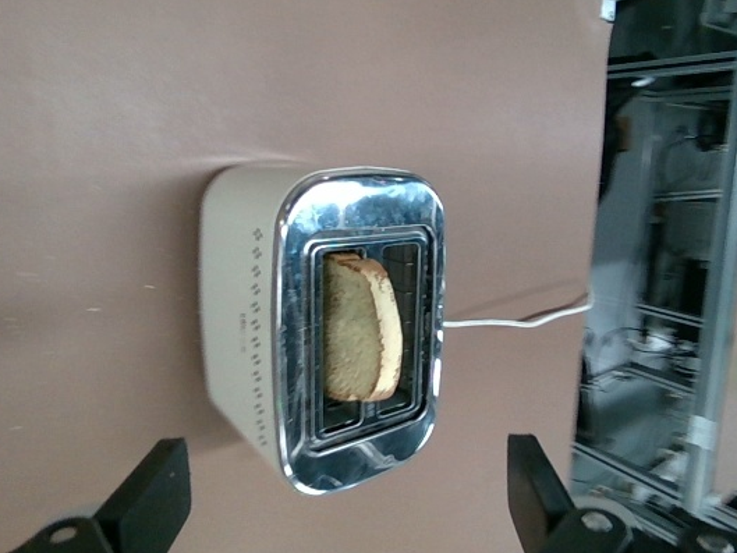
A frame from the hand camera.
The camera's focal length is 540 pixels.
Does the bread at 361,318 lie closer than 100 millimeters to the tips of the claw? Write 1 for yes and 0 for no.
0

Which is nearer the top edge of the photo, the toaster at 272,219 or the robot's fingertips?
the toaster at 272,219

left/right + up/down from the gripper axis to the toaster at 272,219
left 63 millimeters and up 57 millimeters

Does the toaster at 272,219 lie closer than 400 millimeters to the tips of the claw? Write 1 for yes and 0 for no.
1

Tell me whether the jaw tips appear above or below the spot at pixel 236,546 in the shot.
above

